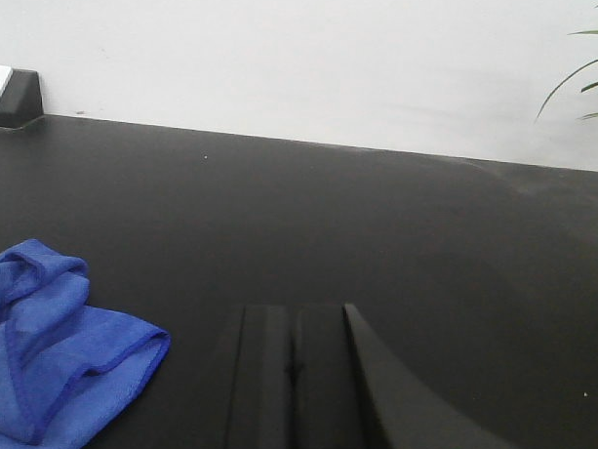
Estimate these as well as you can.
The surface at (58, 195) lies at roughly 21.7 inches from the camera.
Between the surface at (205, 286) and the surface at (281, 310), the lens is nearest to the surface at (281, 310).
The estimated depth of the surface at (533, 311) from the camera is 18.3 inches.
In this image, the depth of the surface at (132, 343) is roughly 13.7 inches.
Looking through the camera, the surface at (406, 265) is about 20.2 inches away.
